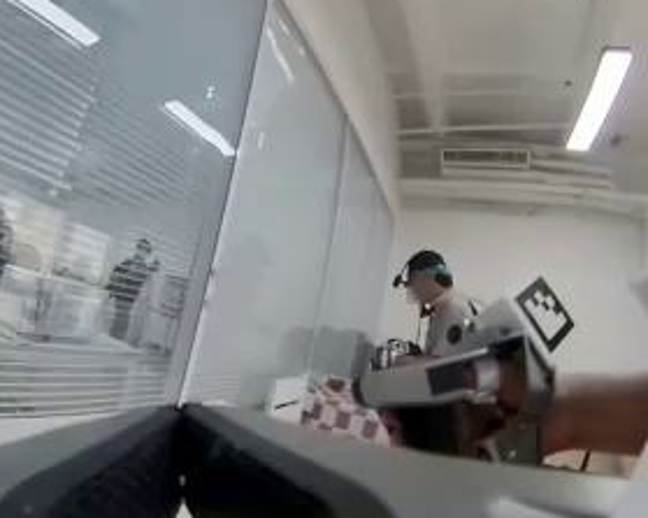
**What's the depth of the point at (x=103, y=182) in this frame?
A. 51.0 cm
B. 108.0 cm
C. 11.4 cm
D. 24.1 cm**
A

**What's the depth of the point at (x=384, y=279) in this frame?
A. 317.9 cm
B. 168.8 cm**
A

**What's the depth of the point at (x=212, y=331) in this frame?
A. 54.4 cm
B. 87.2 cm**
B

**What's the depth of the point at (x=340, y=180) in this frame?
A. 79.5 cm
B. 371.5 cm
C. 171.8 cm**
C

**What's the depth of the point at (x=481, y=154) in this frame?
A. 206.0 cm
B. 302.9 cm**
B

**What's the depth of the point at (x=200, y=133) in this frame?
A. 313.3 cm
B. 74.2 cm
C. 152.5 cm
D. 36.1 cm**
B

